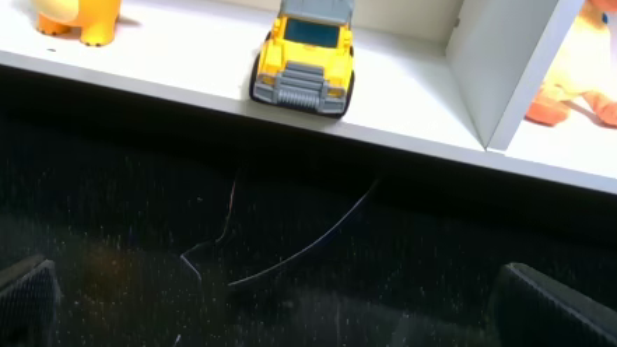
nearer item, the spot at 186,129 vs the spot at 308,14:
spot at 308,14
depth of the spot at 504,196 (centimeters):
44
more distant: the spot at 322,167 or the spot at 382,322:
spot at 322,167
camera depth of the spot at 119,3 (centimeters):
32
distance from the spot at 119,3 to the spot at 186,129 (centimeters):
14
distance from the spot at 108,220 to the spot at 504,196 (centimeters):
34
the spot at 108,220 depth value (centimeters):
31
